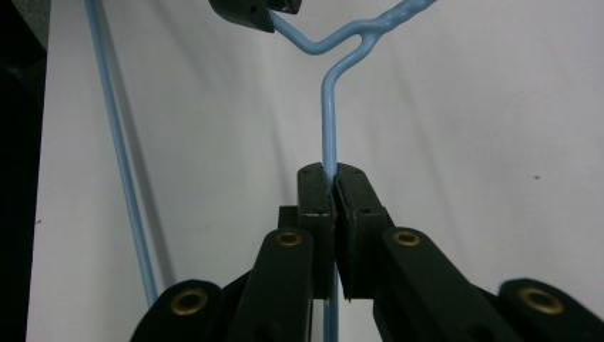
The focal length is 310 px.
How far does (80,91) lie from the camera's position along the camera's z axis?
0.507ft

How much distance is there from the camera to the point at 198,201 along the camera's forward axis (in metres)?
0.14

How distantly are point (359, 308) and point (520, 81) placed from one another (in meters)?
0.16

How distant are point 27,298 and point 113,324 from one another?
0.04 metres

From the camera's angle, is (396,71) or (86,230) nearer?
(86,230)

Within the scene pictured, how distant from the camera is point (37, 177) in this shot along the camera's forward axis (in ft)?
0.47

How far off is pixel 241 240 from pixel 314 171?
61 mm

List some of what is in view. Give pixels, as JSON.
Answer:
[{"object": "wire", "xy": [328, 121]}]

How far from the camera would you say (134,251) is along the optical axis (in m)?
0.13

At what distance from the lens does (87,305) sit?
0.12 m

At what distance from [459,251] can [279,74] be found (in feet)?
0.41

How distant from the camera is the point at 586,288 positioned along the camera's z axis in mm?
142

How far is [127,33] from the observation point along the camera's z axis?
6.60 inches

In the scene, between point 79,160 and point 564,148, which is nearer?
point 79,160

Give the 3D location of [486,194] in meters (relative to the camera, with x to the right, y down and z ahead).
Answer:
(0.092, 0.012, 0.154)

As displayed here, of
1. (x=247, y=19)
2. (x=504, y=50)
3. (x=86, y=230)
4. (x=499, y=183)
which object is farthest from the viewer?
(x=504, y=50)

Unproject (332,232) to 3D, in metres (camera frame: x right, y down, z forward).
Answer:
(0.007, 0.015, 0.073)

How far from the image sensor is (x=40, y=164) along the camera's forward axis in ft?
0.46
